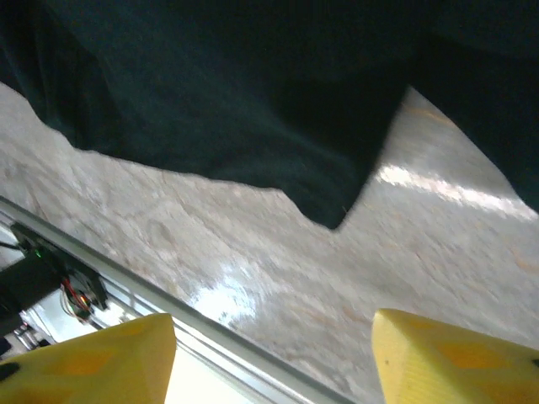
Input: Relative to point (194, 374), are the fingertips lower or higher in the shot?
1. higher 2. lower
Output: 1
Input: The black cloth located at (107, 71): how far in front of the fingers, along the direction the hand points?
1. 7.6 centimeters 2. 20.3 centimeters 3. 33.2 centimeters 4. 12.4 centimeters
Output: 4
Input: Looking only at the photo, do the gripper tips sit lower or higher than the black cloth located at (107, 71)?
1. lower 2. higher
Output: 1
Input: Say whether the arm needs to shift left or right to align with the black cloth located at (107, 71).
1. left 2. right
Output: 1
